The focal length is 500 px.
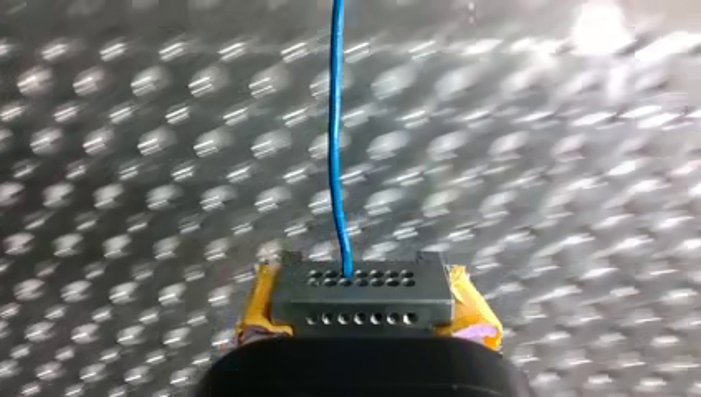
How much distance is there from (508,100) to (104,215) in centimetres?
14.8

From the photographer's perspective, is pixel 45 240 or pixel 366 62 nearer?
pixel 366 62

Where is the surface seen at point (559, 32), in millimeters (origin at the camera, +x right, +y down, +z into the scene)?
(61, -53, 149)

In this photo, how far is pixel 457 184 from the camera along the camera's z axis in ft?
0.556

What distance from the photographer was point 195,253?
18.8 cm

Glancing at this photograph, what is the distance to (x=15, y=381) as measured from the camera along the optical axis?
0.220m

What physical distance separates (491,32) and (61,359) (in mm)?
212

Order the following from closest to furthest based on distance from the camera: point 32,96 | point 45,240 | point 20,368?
1. point 32,96
2. point 45,240
3. point 20,368

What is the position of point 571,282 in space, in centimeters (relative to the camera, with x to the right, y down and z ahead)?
(7.9, 2.5, 18.0)

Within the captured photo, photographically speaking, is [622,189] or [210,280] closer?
[622,189]

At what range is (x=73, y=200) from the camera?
18.4 centimetres

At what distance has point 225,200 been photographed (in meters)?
0.179

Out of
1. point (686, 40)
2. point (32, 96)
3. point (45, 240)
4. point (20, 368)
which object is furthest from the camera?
point (20, 368)

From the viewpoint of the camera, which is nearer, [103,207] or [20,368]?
[103,207]

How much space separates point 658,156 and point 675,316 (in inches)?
2.49

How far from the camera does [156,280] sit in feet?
0.637

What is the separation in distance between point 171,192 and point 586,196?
0.472 feet

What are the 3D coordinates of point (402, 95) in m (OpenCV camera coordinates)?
(0.016, -0.038, 0.159)

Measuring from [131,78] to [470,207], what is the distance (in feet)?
0.399

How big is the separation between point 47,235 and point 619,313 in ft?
0.709

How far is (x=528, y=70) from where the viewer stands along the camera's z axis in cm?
15.3

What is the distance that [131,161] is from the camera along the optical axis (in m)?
0.176

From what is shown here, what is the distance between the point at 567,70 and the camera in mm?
152
